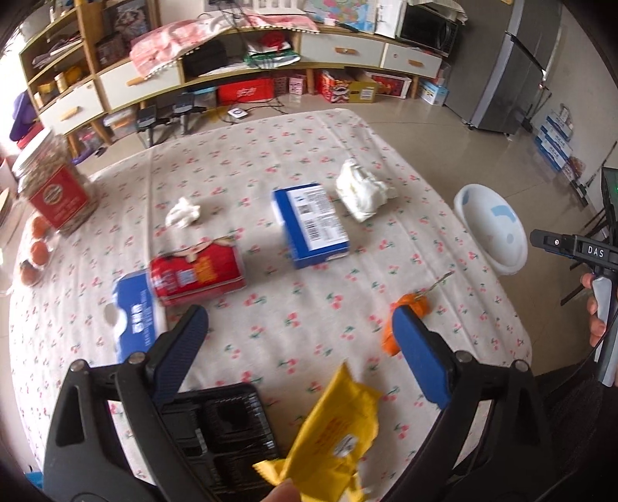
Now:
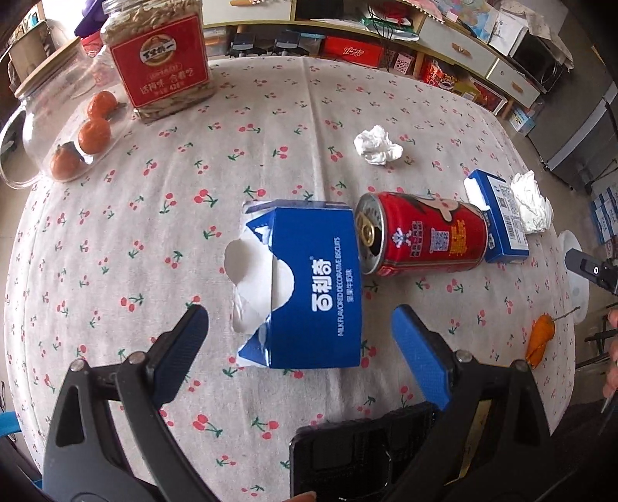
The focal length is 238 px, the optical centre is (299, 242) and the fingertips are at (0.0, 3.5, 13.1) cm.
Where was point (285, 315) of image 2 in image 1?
[124, 337]
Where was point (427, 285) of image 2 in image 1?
[226, 304]
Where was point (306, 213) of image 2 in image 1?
[132, 280]
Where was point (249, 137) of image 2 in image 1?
[114, 236]
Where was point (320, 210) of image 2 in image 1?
[138, 276]
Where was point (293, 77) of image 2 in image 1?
[141, 174]
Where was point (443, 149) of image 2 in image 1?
[257, 183]
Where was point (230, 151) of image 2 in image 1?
[106, 249]
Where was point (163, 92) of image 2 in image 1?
[66, 217]
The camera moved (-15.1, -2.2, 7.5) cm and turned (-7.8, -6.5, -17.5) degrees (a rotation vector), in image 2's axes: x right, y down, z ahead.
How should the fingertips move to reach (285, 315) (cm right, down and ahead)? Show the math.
Match in image 1: (124, 337)
Lens distortion: too large to triangulate
Estimated depth ≈ 11.4 cm
Right of the camera = (x - centre x) * depth / focal length = (285 - 299) * 11.4 / 238 = -0.7 cm
Down from the camera = (y - centre y) * depth / focal length = (315 - 242) * 11.4 / 238 = 3.5 cm
From the fingertips = (right, down, depth) - fingertips = (-0.7, 3.5, 11.4) - (0.0, 3.5, 13.1) = (-0.7, 0.0, -1.7) cm
Is that point where the fingertips would close? yes
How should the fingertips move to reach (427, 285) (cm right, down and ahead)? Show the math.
Match in image 1: (226, 304)
Lens distortion: too large to triangulate
Estimated depth ≈ 15.5 cm
Right of the camera ≈ 9.5 cm
Down from the camera ≈ 3.1 cm
From the fingertips = (right, down, depth) - fingertips = (9.5, 3.1, 15.5) - (0.0, 3.5, 13.1) = (9.5, -0.4, 2.4) cm
Is that point where the fingertips would close? no
